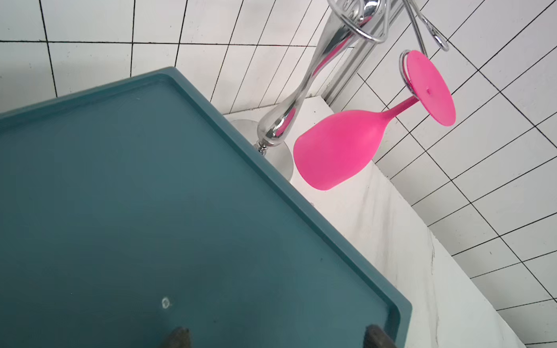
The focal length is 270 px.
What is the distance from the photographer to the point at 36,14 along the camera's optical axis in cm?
22.6

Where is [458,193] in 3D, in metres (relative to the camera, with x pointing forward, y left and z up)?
(0.588, -0.386, -0.040)

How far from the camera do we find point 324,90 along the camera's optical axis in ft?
2.36

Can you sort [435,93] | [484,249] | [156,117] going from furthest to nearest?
[484,249], [435,93], [156,117]

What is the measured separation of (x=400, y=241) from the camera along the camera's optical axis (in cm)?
54.5

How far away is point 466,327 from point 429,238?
16.7 centimetres

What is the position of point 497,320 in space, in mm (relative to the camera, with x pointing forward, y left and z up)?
(555, -452, -286)

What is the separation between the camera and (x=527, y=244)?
1.741 feet

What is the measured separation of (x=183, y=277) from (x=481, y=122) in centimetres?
60.9

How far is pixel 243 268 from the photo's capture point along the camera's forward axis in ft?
0.43

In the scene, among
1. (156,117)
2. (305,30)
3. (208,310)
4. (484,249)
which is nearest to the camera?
(208,310)

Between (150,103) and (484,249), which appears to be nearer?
(150,103)

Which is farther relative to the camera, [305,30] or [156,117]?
[305,30]

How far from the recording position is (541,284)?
1.748 feet

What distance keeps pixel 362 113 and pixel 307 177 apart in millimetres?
97

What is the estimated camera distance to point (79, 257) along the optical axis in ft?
0.36

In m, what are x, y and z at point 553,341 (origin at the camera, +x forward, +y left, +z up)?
(0.544, -0.556, -0.319)

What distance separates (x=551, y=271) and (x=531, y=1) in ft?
1.48

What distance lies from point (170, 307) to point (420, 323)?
0.48m

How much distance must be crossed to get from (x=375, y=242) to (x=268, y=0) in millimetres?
419

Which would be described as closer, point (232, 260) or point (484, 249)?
point (232, 260)

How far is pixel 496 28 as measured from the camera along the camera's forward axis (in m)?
0.48

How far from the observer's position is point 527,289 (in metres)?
0.55
